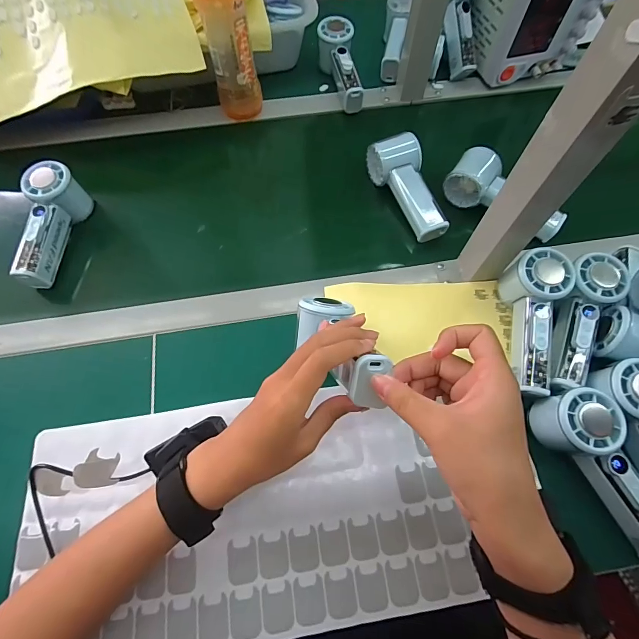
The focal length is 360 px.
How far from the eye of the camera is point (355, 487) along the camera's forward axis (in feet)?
1.104

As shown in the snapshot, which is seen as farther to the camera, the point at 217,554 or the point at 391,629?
the point at 391,629

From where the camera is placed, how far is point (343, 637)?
1.402 ft

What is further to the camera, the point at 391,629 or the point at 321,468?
the point at 391,629

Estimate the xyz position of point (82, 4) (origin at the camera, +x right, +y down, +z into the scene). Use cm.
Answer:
(-31.7, -42.3, 47.7)

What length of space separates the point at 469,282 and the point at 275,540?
34.5cm

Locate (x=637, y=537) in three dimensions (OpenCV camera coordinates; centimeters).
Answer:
(28.0, 19.2, 31.4)

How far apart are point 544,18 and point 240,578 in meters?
0.759

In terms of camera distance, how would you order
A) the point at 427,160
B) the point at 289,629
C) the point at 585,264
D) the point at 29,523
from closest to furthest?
the point at 289,629 → the point at 29,523 → the point at 585,264 → the point at 427,160

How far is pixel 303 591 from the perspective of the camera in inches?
11.91

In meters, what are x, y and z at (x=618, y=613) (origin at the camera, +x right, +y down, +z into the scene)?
(0.479, 0.471, 0.570)

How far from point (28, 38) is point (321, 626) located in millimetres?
766

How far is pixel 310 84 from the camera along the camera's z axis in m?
0.650

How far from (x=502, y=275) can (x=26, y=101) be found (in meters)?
0.638

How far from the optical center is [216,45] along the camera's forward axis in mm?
460

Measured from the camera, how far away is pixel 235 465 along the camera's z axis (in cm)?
25.8

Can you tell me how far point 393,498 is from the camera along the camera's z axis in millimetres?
333

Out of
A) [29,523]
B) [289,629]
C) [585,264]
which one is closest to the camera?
[289,629]

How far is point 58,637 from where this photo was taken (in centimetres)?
23.5

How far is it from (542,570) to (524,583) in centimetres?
1.6

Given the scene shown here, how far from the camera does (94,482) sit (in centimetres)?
31.1

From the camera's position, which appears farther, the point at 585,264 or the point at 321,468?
the point at 585,264

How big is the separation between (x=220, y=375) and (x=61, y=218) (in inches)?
11.22
